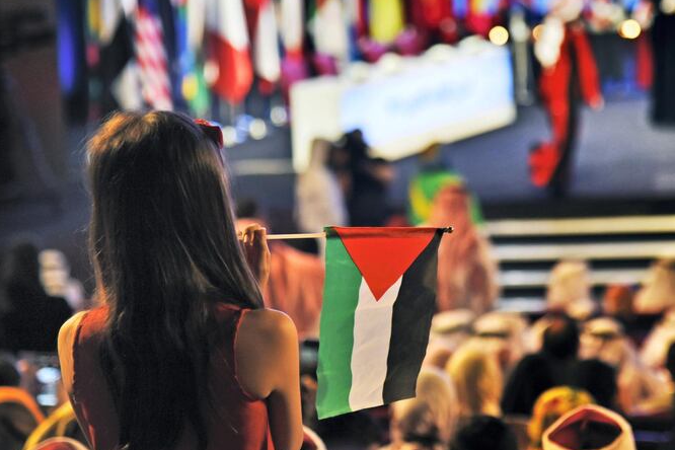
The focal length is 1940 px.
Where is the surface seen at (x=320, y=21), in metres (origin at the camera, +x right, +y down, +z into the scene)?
(-0.17, -2.10, 20.06)

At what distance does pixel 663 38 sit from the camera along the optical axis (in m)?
19.0

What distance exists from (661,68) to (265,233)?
16413 millimetres

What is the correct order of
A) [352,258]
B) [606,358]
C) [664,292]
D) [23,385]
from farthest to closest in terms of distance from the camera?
[664,292] > [606,358] > [23,385] > [352,258]

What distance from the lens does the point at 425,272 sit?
3.56 meters

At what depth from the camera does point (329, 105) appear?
18.3 meters

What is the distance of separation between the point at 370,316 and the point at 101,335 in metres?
0.59

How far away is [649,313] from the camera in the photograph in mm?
12134

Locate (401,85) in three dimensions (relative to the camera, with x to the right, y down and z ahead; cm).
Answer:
(62, -134, 1859)

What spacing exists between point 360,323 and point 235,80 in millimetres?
15346

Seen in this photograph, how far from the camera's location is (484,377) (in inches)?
281

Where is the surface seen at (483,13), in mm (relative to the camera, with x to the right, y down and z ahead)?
(1651, -2383, 21871)

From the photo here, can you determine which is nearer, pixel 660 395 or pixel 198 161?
pixel 198 161

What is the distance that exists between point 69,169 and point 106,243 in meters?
13.2

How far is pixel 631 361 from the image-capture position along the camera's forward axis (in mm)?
8727

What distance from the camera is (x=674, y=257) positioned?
1239cm

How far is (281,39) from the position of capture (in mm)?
20523

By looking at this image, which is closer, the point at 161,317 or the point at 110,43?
the point at 161,317

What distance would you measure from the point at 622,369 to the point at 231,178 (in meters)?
5.82

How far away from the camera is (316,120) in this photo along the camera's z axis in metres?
18.4

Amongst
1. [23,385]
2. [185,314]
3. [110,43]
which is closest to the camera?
[185,314]

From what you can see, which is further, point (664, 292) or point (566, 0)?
point (566, 0)

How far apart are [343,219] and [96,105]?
19.5ft
